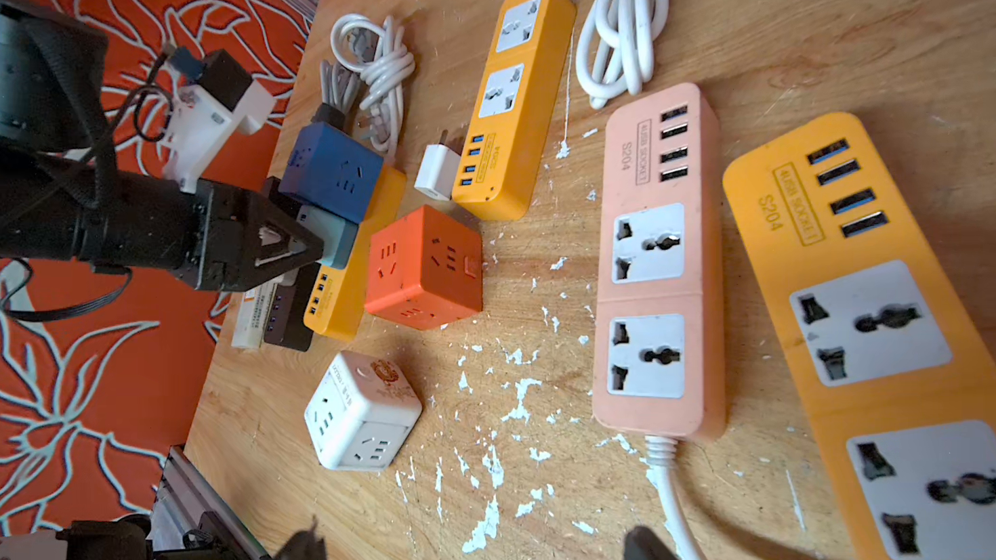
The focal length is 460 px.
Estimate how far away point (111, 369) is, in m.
0.640
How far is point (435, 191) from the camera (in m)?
0.364
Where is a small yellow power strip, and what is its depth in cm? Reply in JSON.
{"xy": [351, 280], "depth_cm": 40.8}
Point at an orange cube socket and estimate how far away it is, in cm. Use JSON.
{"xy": [425, 267], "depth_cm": 28.9}
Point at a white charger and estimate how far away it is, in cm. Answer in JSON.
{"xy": [437, 171], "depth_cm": 36.2}
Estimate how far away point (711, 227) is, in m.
0.211
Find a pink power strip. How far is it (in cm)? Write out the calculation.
Pixel: (654, 263)
Edges: (652, 94), (660, 435)
Apparent size = sqrt((660 - 652)^2 + (435 - 94)^2) = 341 px
Actual size: about 15.8 cm
Distance from the camera = focal length * actual size / apparent size = 460 * 15.8 / 341 = 21.3 cm
